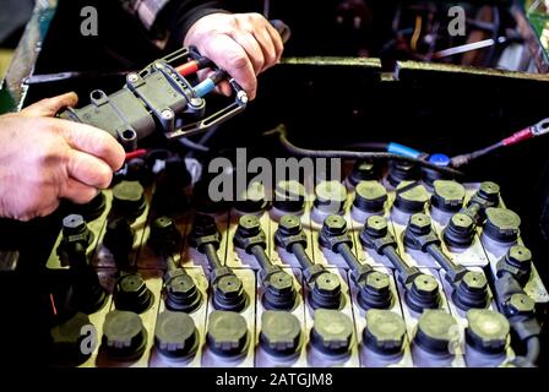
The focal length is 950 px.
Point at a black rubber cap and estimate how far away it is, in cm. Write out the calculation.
Pixel: (124, 335)
Edges: (115, 310), (132, 359)
Size in pixels = √((132 - 115)² + (359 - 310)²) = 52 px
True size ≈ 5.0 cm
Distance from the camera = focal length · true size / size in pixels = 950 · 5.0 / 52 = 91.3 cm
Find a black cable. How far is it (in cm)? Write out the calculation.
Pixel: (352, 152)
Edges: (266, 132), (462, 174)
Size in pixels = √((462 - 266)² + (174 - 132)²) = 200 px
True size ≈ 22.8 cm
Distance from the camera = focal length · true size / size in pixels = 950 · 22.8 / 200 = 108.3 cm
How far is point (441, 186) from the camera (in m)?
1.079
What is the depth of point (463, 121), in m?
1.123
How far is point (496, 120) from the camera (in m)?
1.114
